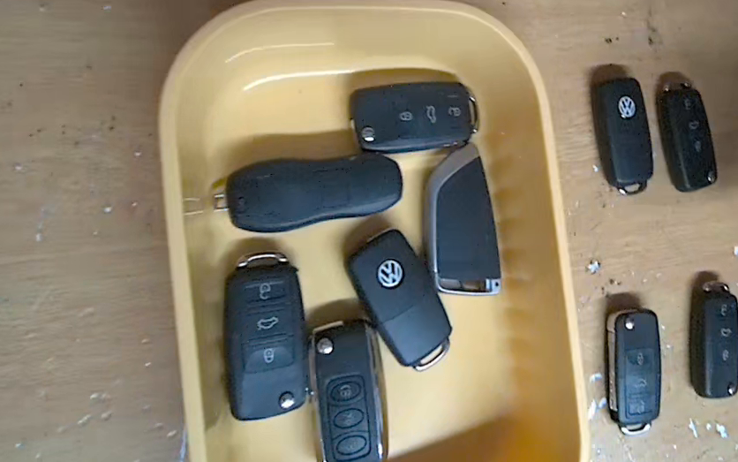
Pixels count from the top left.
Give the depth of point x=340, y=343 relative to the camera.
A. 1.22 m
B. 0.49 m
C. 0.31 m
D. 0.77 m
C
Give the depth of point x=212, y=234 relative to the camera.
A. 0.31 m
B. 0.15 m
A
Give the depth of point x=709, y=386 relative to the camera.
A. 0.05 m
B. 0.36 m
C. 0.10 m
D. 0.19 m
B
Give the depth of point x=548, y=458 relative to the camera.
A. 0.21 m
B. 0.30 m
B
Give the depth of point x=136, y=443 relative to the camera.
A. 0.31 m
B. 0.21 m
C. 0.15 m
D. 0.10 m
A
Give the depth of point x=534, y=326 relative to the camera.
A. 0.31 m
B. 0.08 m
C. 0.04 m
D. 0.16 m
A
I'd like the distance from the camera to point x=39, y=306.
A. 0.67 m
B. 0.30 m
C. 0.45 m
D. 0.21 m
B
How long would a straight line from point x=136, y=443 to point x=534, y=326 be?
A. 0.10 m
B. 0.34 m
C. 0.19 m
C
